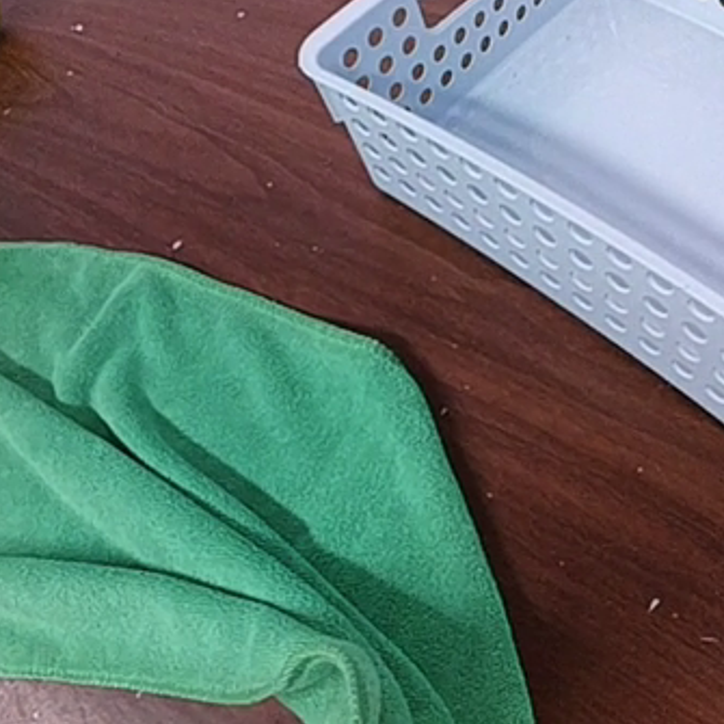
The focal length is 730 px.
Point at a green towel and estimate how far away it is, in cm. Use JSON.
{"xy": [65, 463], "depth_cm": 29.9}
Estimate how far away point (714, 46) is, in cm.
30.0
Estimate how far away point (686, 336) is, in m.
0.21
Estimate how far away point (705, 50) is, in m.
0.30
